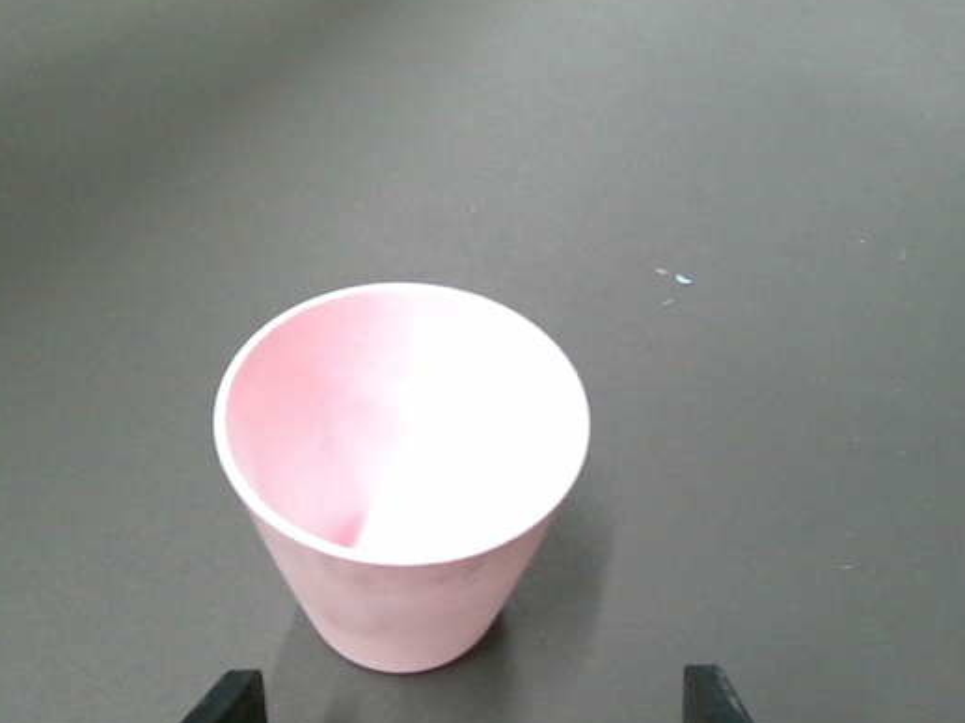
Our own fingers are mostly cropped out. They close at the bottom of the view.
hand lateral shift for the pink cup seen at (403,422) ... 1 inch left
